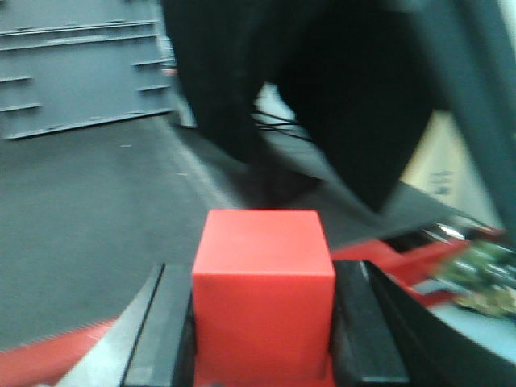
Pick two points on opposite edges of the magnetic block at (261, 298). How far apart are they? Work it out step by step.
Actual size: about 3.3 cm
Endpoints: (193, 298), (334, 298)
Apparent size = 334 - 193 = 141 px
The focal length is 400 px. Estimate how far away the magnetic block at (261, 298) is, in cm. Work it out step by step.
Distance = focal length * actual size / apparent size = 400 * 3.3 / 141 = 9.4 cm
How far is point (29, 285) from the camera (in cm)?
48.4
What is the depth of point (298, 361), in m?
0.100
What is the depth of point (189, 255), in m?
0.523
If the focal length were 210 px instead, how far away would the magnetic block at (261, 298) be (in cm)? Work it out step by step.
Distance = focal length * actual size / apparent size = 210 * 3.3 / 141 = 4.9 cm
